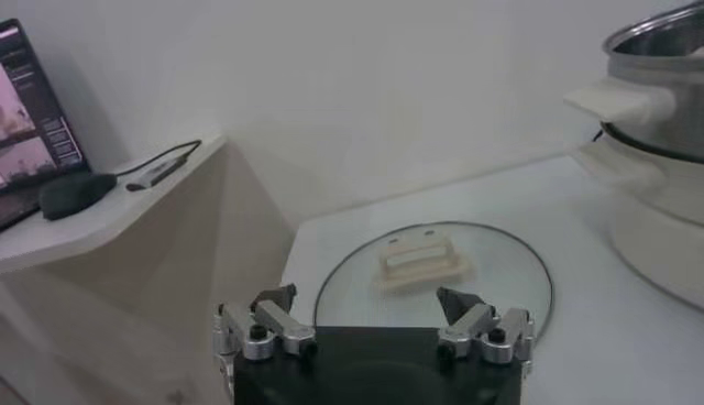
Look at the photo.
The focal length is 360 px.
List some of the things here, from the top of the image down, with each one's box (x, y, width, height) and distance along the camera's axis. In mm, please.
laptop: [0, 20, 89, 210]; 573 mm
white cooking pot: [568, 80, 136, 228]; 311 mm
black computer mouse: [40, 173, 77, 47]; 420 mm
glass pot lid: [314, 222, 239, 115]; 424 mm

